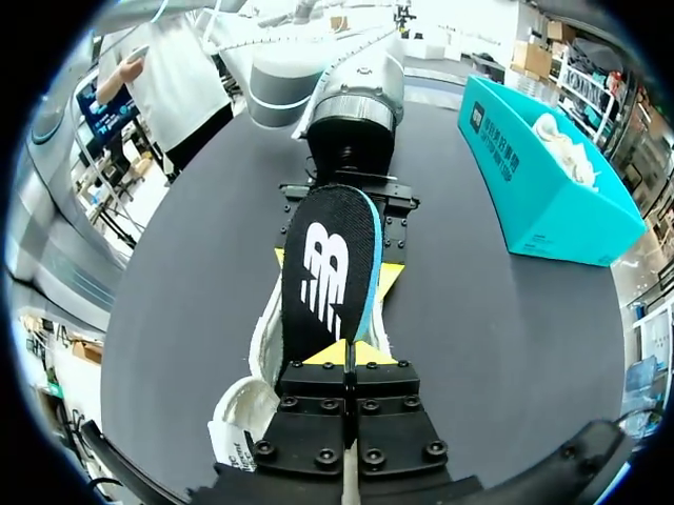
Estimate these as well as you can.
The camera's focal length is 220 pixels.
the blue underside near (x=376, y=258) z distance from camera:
104 millimeters.
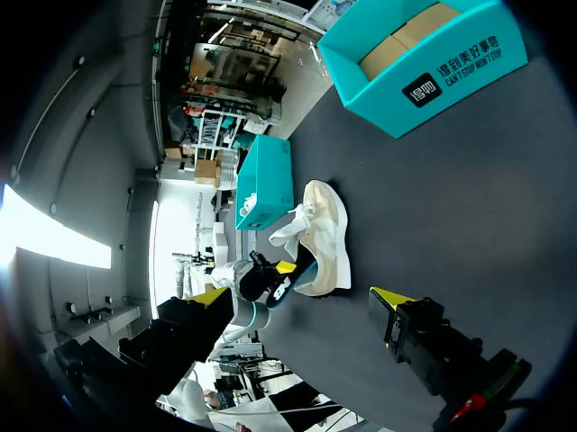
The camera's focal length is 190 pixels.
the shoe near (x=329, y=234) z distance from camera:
404 millimeters.
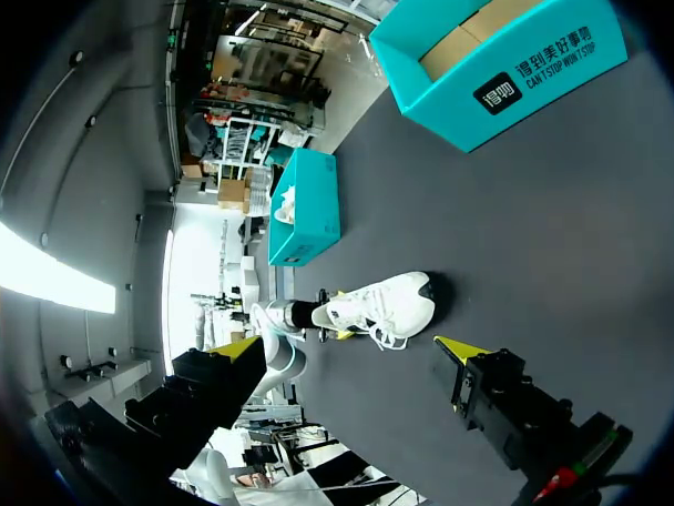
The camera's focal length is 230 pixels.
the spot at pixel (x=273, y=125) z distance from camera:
3035 millimeters.
